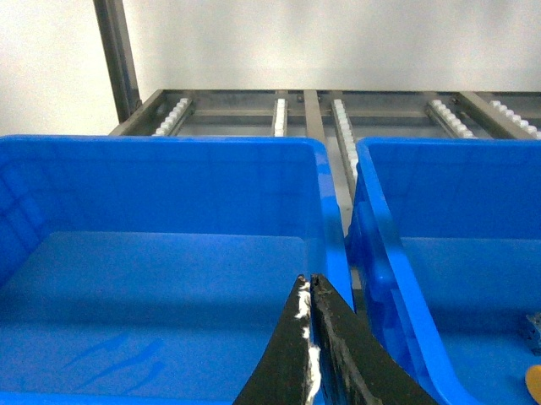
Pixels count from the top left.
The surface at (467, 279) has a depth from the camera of 17.5 inches.
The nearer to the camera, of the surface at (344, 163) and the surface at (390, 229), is the surface at (390, 229).
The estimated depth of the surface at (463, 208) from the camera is 18.4 inches.
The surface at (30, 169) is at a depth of 17.6 inches.
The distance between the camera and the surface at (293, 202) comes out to 17.9 inches.
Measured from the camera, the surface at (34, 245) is 18.9 inches away.
